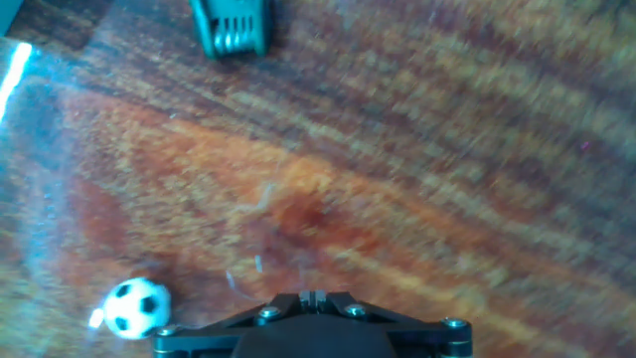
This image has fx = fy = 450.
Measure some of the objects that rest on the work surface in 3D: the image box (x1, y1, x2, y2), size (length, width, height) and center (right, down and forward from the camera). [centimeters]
- small soccer ball: [103, 277, 171, 340]; [3.4, 3.1, 3.1]; [-10.5, 7.3, 27.1] cm

